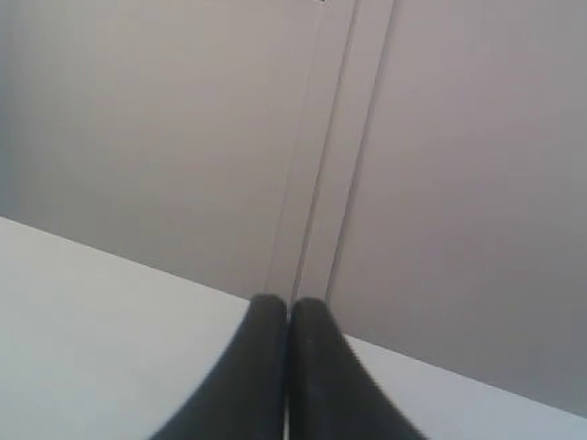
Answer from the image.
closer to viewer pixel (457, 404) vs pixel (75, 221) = pixel (457, 404)
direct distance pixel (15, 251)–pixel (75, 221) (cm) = 53
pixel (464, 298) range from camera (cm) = 117
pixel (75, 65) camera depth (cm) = 128
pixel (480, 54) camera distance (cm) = 102
